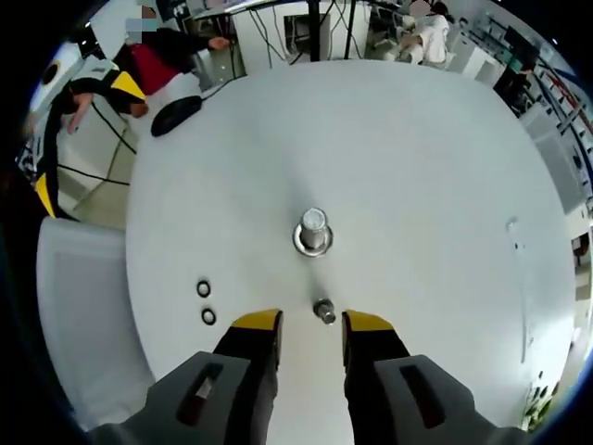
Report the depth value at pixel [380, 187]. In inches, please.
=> 8.3 inches
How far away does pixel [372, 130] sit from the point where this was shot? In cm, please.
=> 23.7 centimeters
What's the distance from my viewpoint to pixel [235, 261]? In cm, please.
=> 19.0 centimeters
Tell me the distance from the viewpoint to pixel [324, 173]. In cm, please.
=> 21.6 centimeters
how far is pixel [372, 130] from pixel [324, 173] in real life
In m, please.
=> 0.105 meters
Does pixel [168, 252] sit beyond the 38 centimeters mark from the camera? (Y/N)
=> N
